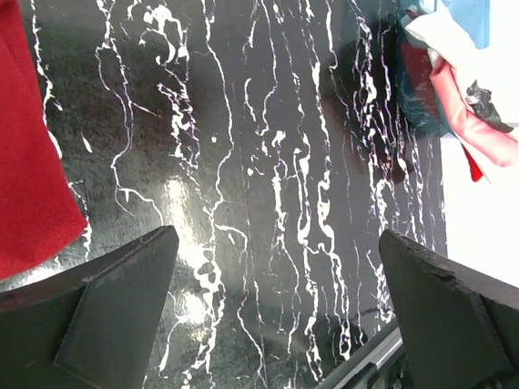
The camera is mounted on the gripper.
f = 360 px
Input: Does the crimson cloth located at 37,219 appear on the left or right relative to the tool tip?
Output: Left
